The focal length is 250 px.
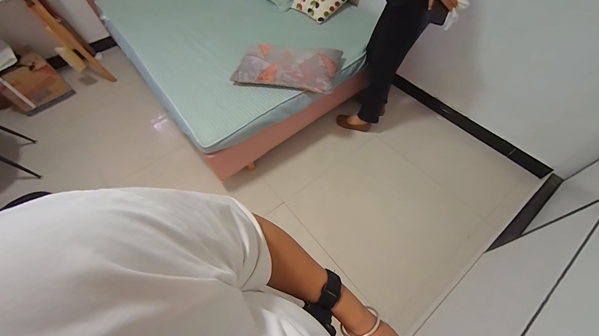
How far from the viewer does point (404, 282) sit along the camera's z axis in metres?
1.316

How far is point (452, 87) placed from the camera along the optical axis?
6.224ft

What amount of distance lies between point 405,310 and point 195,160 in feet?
4.765

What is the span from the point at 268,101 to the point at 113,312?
4.689 feet

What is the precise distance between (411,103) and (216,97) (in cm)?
140.9

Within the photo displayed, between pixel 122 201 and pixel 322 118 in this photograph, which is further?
pixel 322 118

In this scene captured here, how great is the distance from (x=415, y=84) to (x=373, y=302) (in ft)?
5.527

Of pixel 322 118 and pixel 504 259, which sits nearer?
pixel 504 259

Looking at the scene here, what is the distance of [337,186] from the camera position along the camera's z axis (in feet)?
5.675

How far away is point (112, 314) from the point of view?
3.97 inches

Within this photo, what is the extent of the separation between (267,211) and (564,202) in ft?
5.095

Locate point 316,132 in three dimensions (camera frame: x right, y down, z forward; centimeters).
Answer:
(11.9, -25.0, 179.0)

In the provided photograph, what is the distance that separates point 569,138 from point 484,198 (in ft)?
1.732

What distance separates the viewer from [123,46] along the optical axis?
1.958 meters

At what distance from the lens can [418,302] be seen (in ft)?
4.094

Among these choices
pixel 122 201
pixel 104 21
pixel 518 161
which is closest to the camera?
pixel 122 201

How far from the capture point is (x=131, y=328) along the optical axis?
10.3 cm

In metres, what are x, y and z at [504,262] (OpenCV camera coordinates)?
(0.712, 0.329, 0.885)

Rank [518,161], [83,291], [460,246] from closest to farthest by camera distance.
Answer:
1. [83,291]
2. [460,246]
3. [518,161]

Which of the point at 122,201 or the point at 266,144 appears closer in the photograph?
the point at 122,201

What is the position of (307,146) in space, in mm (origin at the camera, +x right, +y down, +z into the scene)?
(52, -148, 1768)

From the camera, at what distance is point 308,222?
149.6 centimetres

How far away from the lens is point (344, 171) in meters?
1.794
